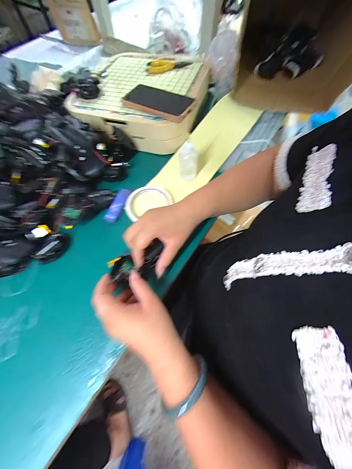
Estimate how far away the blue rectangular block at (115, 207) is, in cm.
35.8
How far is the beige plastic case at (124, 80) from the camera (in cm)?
46.9
